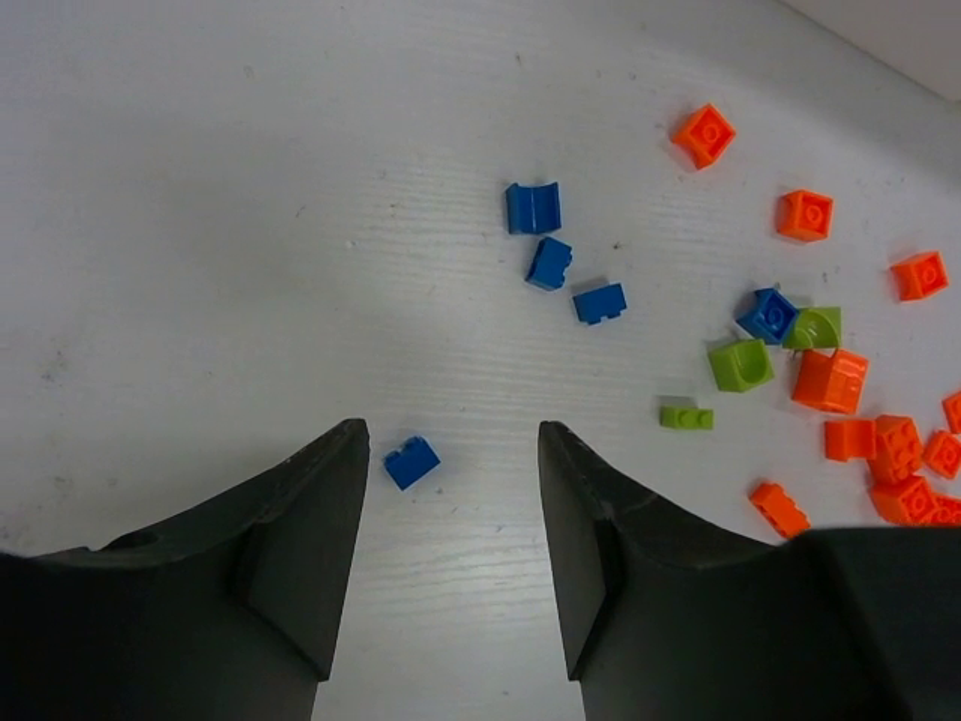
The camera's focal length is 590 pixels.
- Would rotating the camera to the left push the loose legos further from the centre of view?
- yes
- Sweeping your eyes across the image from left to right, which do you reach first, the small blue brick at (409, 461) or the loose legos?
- the small blue brick
